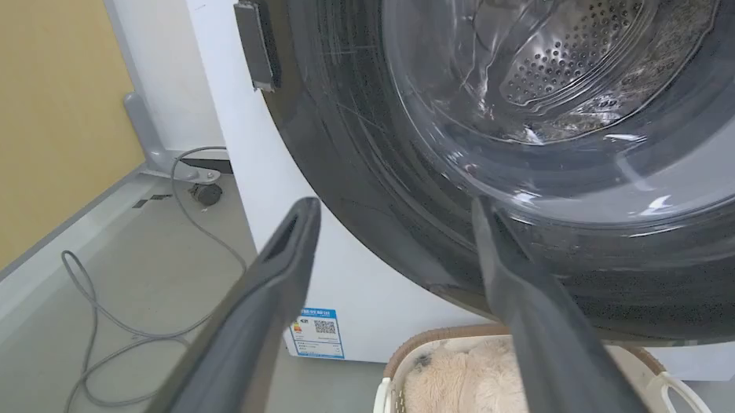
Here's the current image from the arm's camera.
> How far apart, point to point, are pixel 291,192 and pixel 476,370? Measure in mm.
Somewhere around 264 mm.
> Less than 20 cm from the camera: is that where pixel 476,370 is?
no
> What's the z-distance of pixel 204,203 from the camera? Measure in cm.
98.2 cm from the camera.
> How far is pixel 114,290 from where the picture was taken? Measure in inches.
That's 30.6 in.
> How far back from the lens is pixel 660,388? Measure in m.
0.367 m.
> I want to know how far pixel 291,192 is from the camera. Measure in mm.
Approximately 392 mm.
